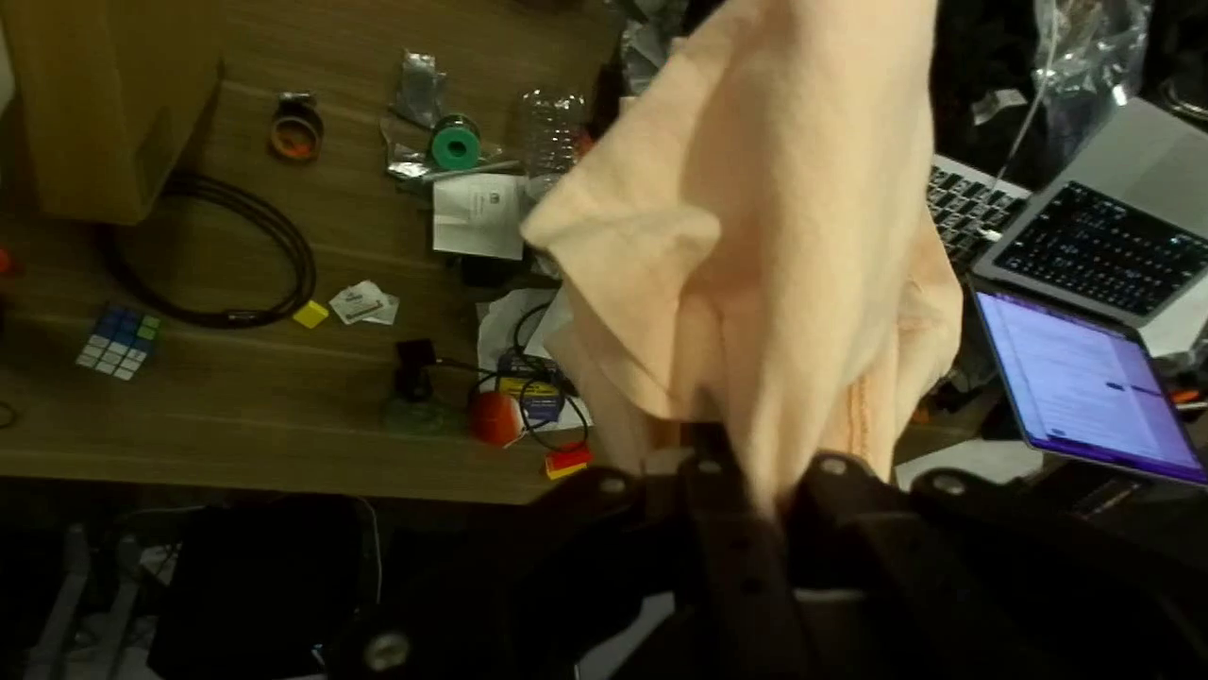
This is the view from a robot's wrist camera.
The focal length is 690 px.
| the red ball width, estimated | 72 millimetres |
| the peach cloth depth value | 121 millimetres |
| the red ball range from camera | 979 millimetres |
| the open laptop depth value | 804 millimetres |
